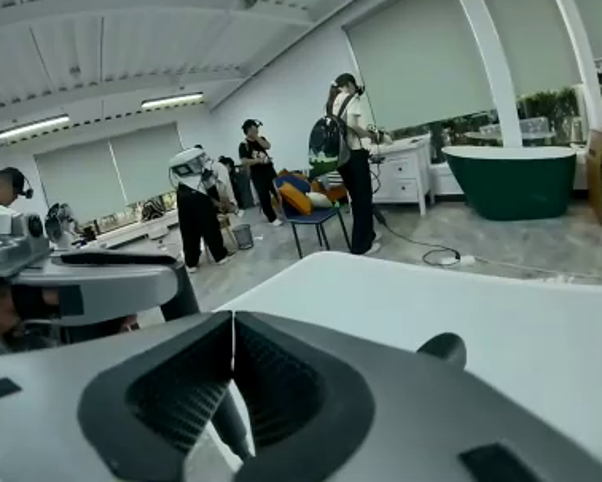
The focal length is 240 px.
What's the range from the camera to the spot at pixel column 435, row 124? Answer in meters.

2.61 m from the camera.

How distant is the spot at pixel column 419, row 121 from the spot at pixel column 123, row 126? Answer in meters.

4.78 m

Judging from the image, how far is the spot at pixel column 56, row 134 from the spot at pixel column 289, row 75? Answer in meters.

About 4.30 m.

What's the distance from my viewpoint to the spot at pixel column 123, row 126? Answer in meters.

Approximately 3.26 m.

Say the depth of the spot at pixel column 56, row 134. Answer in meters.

Around 2.53 m.

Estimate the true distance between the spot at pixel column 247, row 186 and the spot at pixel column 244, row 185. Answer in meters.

approx 0.08 m

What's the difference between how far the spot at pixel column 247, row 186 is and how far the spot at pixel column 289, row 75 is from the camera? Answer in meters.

Looks like 1.40 m.

